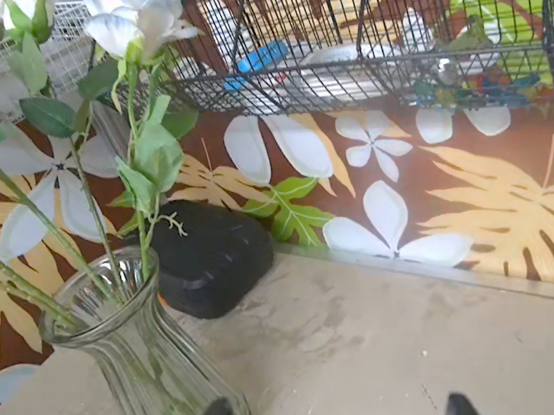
What distance is pixel [414, 301] from the camera at?
The camera is 56.7 cm from pixel [414, 301].
depth of pixel [475, 24]
The depth is 40.6 cm.
is pixel [417, 365] further away than 30 cm from cam
Yes.
Give me the range from the camera to pixel [89, 296].
44.5 cm, roughly.
Find the distance between pixel [11, 370] and the camera.
I'd say 79.3 cm.
Depth-wise, pixel [324, 298] or pixel [520, 235]: which comes first?
Should be pixel [520, 235].
Compute the norm of the vector from pixel [414, 301] to pixel [324, 298].
Just about 11.7 cm.
Could you tell me how far apart pixel [520, 235] and pixel [417, 365] really are?
That's roughly 17.8 cm.
